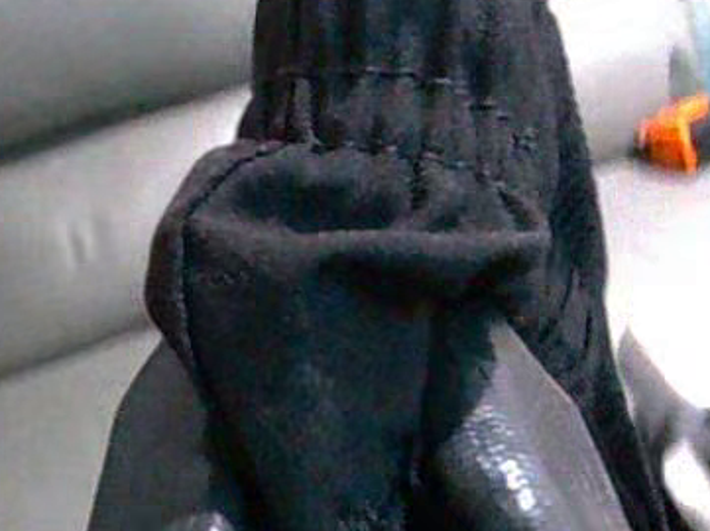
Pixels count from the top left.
pixel <417, 394> distance to camera - 6.9 centimetres
pixel <415, 162> depth estimate - 8.1 centimetres
pixel <585, 463> camera distance - 6.6 centimetres
pixel <227, 209> z distance from camera - 7.3 centimetres
